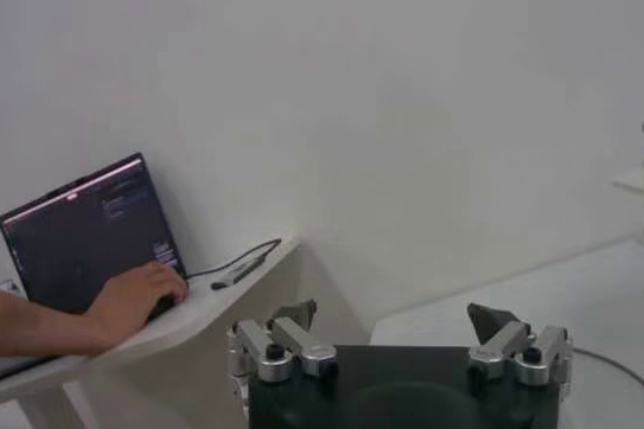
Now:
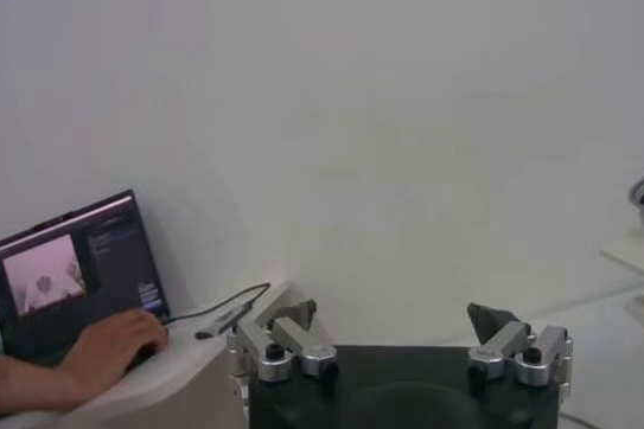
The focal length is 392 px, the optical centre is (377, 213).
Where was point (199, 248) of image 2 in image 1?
[210, 207]
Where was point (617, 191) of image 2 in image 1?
[629, 135]
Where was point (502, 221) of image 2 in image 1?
[511, 169]
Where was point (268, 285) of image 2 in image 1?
[279, 240]
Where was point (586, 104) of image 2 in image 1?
[598, 45]
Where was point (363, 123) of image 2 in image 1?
[368, 74]
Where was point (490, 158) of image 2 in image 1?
[498, 105]
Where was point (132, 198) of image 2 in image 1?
[141, 161]
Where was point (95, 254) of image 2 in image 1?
[110, 217]
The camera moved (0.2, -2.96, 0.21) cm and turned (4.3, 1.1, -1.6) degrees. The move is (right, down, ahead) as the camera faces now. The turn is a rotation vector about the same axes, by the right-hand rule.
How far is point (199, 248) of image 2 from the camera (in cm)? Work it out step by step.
Match in image 1: (210, 207)
Lens distortion: small
With the camera's turn undone = (210, 207) rotated by (-4.3, -1.1, 1.6) degrees = (201, 232)
Parallax in y = 232 - 248 = -16 px
Pixels from centre = 232 - 213 = 19 px
Depth = (focal length × move down - pixels from centre × move ahead) / parallax = (392 × (-2.96) - 19 × 0.21) / (-16) = (-1160.32 - 3.99) / (-16) = -1164.31 / (-16) = 72.8 cm
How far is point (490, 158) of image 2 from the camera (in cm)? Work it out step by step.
Match in image 1: (498, 105)
Lens distortion: small
With the camera's turn undone = (498, 105) rotated by (-4.3, -1.1, 1.6) degrees = (490, 140)
Parallax in y = 140 - 158 = -18 px
Pixels from centre = 140 - 213 = -73 px
Depth = (focal length × move down - pixels from centre × move ahead) / parallax = (392 × (-2.96) - (-73) × 0.21) / (-18) = (-1160.32 - (-15.33)) / (-18) = -1144.99 / (-18) = 63.6 cm
